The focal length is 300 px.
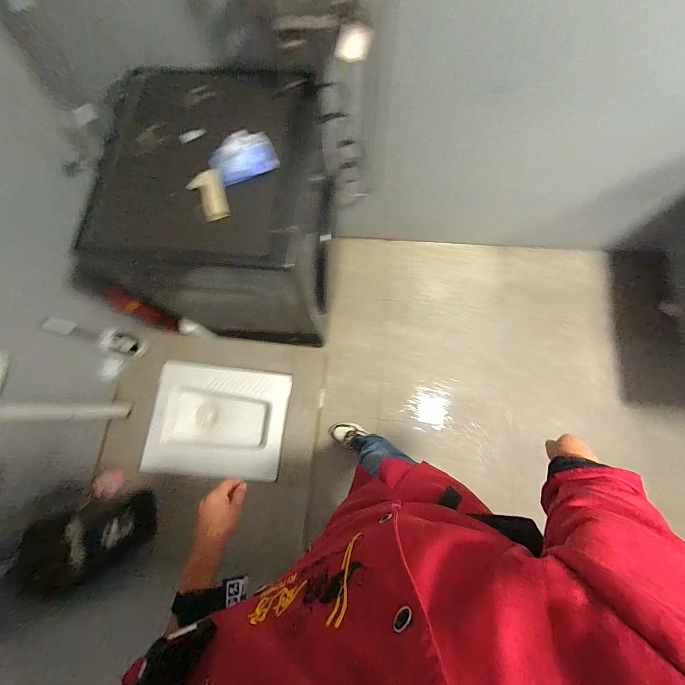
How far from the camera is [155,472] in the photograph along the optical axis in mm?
1264

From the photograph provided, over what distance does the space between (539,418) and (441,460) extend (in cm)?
56.2

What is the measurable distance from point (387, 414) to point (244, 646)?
1.254 meters

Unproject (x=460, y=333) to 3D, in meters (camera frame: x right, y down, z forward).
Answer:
(0.610, -0.047, 1.539)

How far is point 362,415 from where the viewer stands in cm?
142.2

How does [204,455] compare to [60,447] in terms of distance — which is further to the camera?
[204,455]

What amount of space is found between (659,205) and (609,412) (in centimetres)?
96.1

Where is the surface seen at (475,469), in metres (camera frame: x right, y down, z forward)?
(0.585, 0.558, 1.309)

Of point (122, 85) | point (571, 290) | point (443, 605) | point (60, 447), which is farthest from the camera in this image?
point (571, 290)

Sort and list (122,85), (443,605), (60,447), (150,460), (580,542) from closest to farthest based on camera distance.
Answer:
1. (443,605)
2. (580,542)
3. (122,85)
4. (60,447)
5. (150,460)

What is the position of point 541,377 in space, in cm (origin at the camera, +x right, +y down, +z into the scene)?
(99.1, 17.7, 148.2)

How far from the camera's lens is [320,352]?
1473 millimetres

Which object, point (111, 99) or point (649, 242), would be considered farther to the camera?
point (649, 242)

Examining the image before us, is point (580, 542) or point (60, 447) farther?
point (60, 447)

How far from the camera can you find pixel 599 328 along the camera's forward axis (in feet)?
4.685

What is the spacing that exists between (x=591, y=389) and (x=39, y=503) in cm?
229.8

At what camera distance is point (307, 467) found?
1.252 metres

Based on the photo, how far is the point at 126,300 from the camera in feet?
3.818

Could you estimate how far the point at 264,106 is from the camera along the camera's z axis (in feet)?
2.703

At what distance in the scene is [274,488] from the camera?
1203 mm

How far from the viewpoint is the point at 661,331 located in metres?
1.384

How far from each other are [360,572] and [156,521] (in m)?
1.294

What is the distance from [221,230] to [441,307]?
3.669 ft
